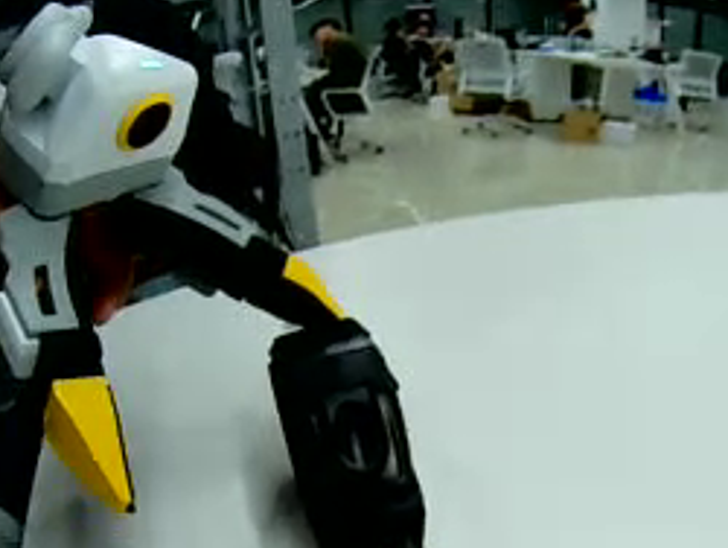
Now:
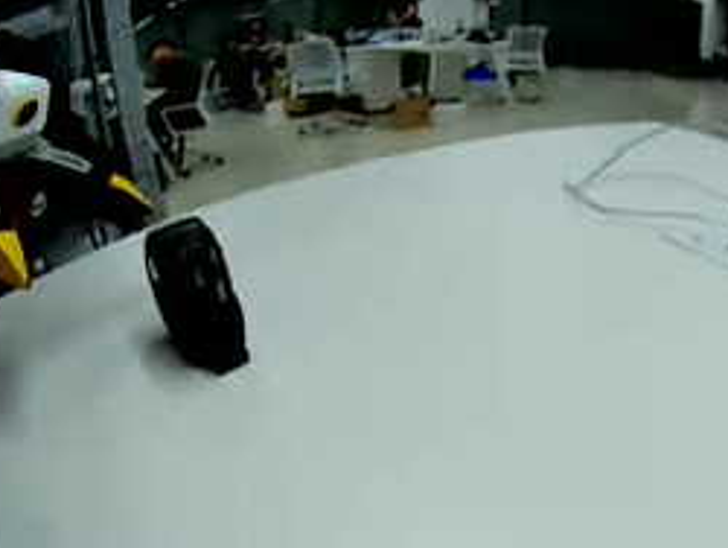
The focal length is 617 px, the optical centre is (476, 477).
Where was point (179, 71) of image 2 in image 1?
[343, 53]
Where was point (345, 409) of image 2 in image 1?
out of view
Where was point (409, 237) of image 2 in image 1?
[640, 363]
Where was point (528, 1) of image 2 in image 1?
[700, 25]
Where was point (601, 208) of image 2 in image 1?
out of view
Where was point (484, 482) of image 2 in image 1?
out of view
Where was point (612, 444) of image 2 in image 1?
out of view
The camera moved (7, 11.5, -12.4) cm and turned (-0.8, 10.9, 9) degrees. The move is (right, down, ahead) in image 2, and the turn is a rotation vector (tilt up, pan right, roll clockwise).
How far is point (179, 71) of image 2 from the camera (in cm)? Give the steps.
Same point in image 1: (343, 53)
Lens distortion: too large to triangulate
Depth ≈ 357.1 cm
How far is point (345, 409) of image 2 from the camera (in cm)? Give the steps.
Same point in image 1: out of view, so can't triangulate
Depth ≈ 31.1 cm
